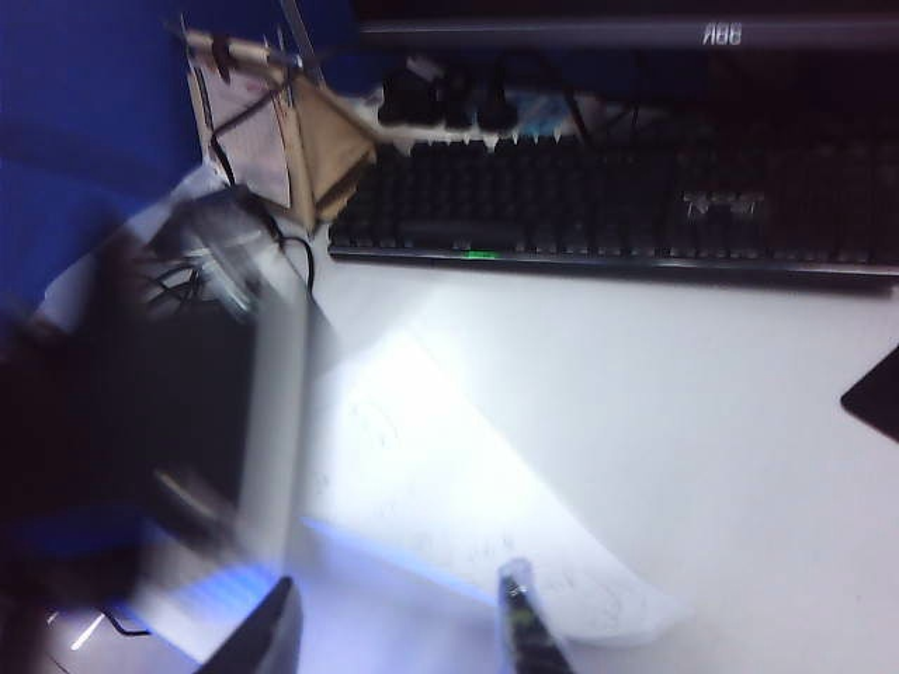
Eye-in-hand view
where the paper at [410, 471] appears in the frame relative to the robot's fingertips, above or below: above
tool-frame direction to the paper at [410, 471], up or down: down
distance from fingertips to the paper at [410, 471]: 12.2 inches
